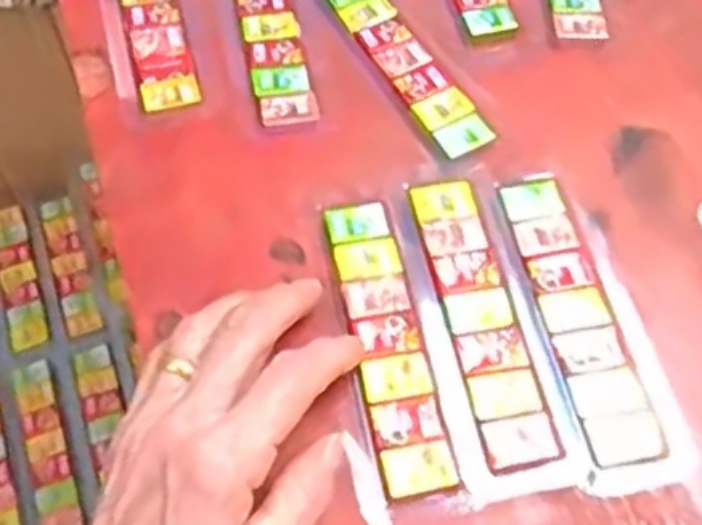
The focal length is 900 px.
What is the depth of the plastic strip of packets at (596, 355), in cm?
35.3
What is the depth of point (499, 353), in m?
0.347
